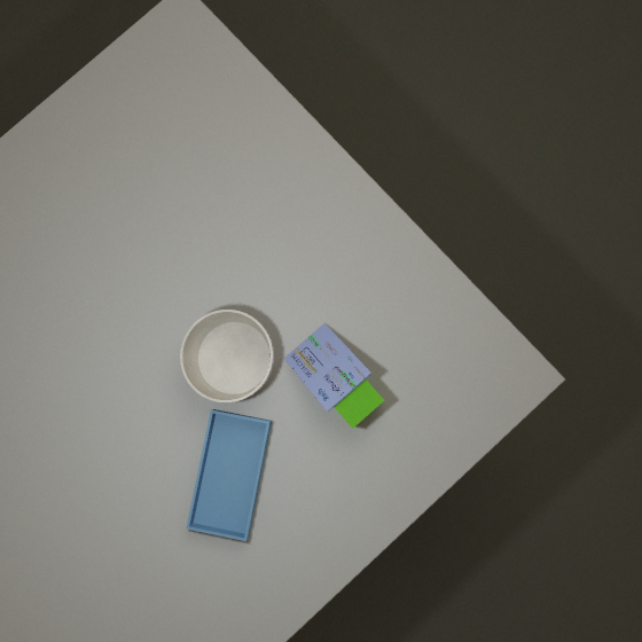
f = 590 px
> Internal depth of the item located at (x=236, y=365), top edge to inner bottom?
7 cm
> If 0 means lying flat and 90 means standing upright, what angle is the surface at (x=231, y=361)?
0°
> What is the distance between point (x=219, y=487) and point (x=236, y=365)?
23 cm
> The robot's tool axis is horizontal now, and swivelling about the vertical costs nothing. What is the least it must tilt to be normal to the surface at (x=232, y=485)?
90°
